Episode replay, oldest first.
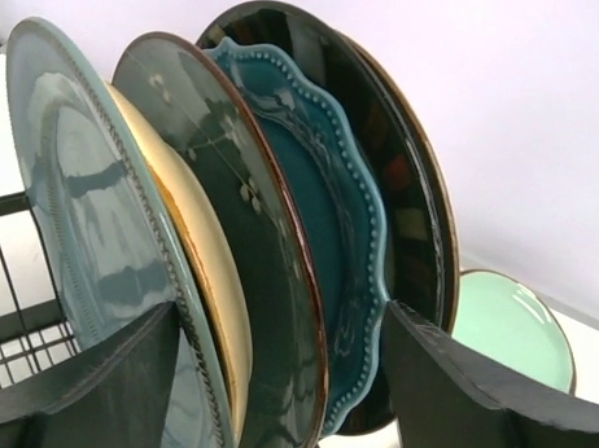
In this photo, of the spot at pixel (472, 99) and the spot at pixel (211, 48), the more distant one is the spot at pixel (472, 99).
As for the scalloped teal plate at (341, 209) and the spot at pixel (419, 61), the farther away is the spot at pixel (419, 61).
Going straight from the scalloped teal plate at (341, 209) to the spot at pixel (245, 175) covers 4.5 cm.
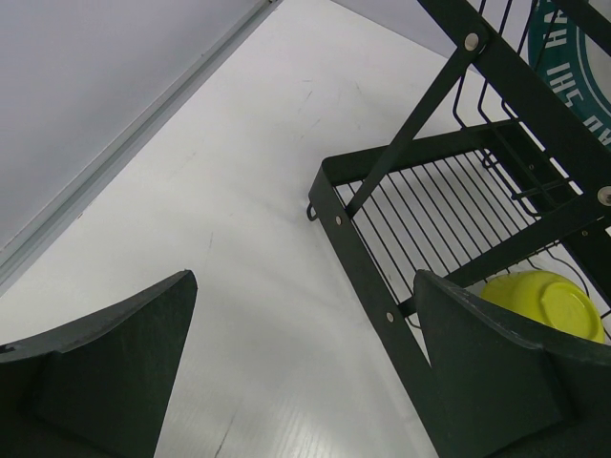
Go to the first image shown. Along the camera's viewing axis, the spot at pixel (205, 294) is 14.1 cm out.
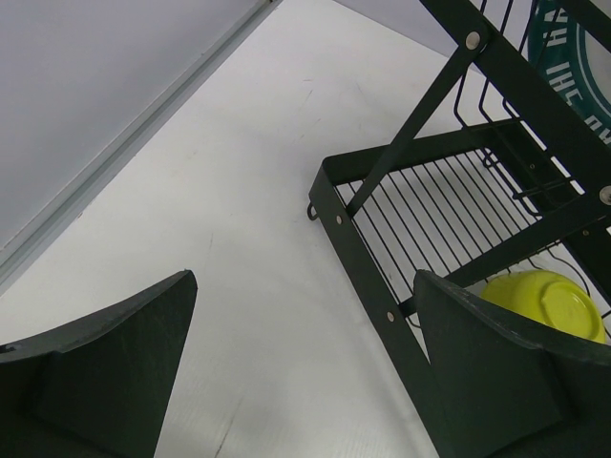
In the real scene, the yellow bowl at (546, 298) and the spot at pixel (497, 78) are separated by 23.3 cm, point to point.
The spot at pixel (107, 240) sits 34.2 cm from the camera.
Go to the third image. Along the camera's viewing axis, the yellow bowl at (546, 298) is 32.8 cm out.
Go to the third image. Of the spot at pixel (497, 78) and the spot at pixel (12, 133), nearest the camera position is the spot at pixel (497, 78).
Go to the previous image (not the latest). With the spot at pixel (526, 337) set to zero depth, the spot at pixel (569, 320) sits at 24.4 cm.
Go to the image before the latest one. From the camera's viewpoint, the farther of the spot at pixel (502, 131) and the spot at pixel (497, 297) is the spot at pixel (502, 131).
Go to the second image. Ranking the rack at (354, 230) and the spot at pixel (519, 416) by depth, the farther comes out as the rack at (354, 230).
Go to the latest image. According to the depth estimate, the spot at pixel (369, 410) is 32.2 cm from the camera.
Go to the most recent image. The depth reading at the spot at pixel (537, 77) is 16.2 cm.
